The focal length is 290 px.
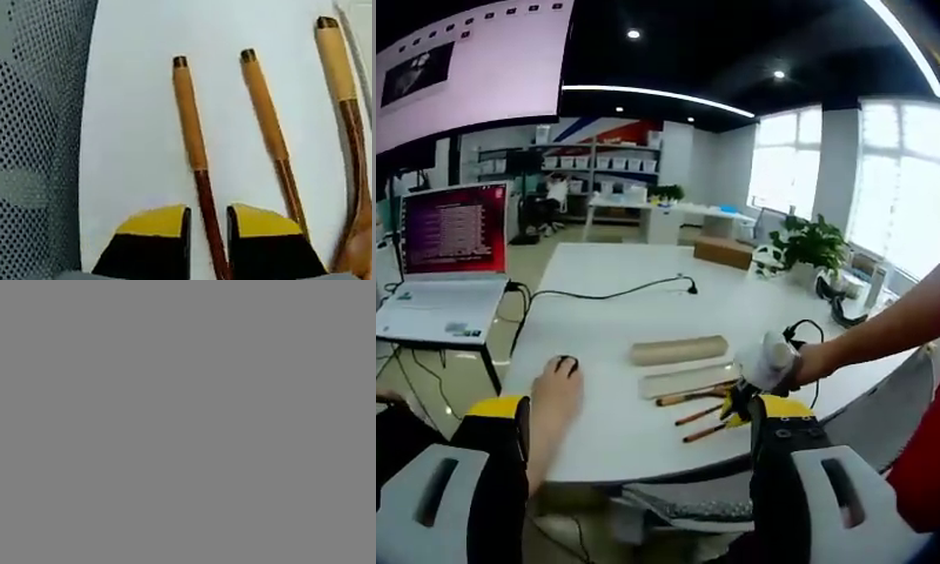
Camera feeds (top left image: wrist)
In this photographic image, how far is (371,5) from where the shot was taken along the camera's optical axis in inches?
6.20

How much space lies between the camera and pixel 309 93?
150 millimetres

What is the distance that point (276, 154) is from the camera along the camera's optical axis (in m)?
0.144

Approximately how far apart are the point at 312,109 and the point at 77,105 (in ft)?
0.487

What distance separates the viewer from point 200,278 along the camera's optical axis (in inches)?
5.43

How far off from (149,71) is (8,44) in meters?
0.083

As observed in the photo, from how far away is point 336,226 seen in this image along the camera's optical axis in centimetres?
13.7

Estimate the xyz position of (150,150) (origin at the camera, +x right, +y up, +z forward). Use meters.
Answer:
(-0.018, -0.006, 0.150)

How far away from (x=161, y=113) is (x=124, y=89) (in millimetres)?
25

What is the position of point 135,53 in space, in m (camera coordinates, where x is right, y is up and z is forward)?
(-0.029, 0.049, 0.160)

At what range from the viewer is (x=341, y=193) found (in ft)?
0.460

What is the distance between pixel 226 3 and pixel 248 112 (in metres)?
0.070

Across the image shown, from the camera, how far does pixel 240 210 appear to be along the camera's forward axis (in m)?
0.110

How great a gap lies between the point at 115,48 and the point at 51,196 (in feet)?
0.331

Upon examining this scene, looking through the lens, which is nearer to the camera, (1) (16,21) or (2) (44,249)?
(1) (16,21)

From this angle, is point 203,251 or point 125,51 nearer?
point 203,251

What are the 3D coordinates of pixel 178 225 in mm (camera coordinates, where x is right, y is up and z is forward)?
(-3, -31, 101)

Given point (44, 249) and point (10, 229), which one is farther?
point (44, 249)

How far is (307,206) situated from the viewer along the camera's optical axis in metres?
0.141

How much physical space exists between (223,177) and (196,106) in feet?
0.129

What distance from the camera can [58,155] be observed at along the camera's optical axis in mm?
176
